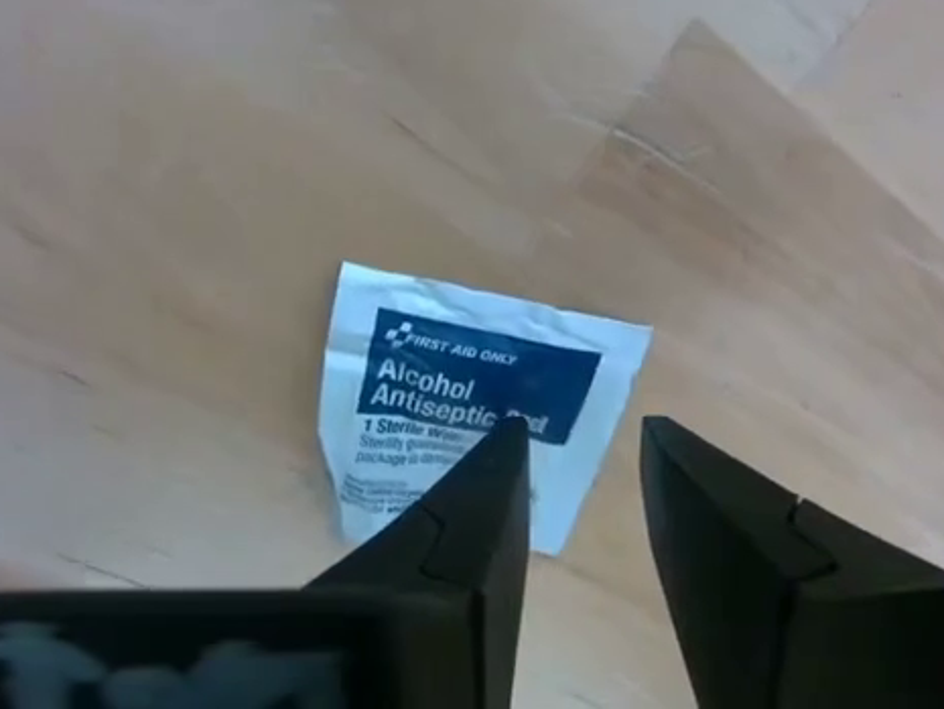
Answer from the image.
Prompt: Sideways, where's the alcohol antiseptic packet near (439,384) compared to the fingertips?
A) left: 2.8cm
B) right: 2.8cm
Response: A) left: 2.8cm

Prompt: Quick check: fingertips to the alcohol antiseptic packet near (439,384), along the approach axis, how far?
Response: 1.2cm

